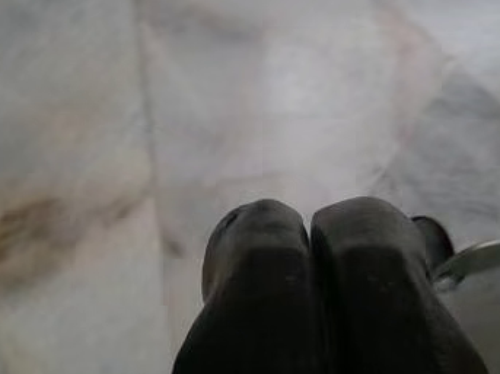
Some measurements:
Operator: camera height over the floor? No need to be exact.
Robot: about 66 centimeters
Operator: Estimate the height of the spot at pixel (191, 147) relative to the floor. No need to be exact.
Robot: about 0 centimeters
